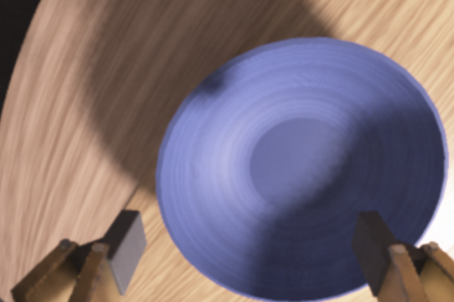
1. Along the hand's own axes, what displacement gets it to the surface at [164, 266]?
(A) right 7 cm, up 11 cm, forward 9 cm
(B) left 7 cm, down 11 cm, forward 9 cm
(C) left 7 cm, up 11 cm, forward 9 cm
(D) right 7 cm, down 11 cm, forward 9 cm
B
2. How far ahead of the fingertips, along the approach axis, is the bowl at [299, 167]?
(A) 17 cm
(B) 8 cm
B
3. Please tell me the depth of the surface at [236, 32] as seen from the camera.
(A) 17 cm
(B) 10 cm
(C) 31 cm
A
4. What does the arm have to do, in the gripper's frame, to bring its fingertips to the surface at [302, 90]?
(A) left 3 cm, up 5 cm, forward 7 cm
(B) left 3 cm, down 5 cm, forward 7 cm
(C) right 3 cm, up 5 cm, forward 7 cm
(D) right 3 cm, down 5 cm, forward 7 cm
C
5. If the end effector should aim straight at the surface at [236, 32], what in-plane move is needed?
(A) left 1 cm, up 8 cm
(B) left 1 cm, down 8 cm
A
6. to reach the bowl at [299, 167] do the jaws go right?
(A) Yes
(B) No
A
